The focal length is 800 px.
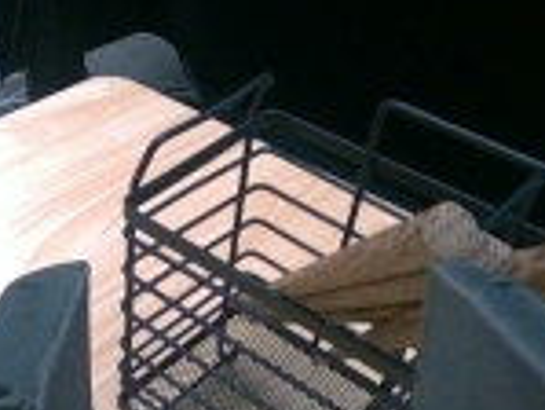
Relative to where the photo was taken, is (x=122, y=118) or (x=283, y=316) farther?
(x=122, y=118)

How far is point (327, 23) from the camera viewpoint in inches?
52.68

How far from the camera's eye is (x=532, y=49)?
1.14 meters

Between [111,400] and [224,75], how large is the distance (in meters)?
1.25

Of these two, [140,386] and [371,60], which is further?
[371,60]

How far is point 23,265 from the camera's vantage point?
398 millimetres

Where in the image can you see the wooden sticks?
[440, 232]

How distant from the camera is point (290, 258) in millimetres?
437

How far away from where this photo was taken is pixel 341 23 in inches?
51.84

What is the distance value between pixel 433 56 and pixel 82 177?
2.833ft

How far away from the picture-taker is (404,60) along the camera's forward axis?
4.160 feet

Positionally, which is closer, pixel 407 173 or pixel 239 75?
pixel 407 173

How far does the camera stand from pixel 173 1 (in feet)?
5.10

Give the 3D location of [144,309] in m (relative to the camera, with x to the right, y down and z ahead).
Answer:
(-0.064, 0.051, 0.383)

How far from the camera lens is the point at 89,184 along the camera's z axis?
0.46 meters

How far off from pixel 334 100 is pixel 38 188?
38.15 inches

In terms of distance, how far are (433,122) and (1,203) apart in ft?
0.89

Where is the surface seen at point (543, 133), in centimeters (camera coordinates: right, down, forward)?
(37.1, -9.6, 116.9)
